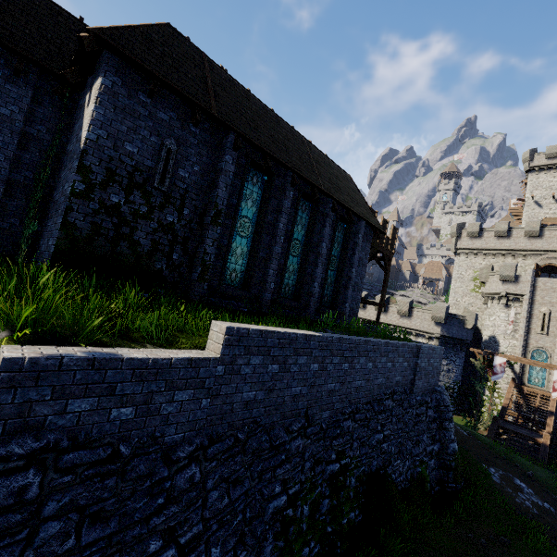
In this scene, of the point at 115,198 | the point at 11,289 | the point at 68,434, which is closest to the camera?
the point at 68,434

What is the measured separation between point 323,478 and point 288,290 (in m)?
7.30

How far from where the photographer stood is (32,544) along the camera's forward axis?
364 cm

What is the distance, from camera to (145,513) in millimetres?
4637

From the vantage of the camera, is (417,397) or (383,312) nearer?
(417,397)

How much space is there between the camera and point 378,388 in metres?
10.4

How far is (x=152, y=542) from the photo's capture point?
4.68 meters

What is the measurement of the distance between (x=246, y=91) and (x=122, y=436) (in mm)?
13055

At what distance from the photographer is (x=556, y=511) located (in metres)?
14.7

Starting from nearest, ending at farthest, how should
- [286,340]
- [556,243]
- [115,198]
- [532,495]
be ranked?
[286,340], [115,198], [532,495], [556,243]

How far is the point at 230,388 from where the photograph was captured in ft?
19.1

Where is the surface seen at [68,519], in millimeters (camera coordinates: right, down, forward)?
(-2734, 3145, 3955)

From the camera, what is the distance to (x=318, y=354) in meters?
7.72

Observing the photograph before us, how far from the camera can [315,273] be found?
14023mm

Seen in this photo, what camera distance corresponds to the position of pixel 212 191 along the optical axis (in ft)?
33.2

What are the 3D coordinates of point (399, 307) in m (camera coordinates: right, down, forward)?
(14.74, 3.53, 35.96)

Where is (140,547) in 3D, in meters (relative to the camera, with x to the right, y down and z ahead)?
(-2.09, 4.07, 4.58)

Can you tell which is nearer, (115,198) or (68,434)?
(68,434)

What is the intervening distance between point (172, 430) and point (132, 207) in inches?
245

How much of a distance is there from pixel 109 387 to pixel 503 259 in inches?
1754

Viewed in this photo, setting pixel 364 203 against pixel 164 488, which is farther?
pixel 364 203

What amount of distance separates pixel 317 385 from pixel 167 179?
7407 mm

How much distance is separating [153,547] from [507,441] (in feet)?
86.6
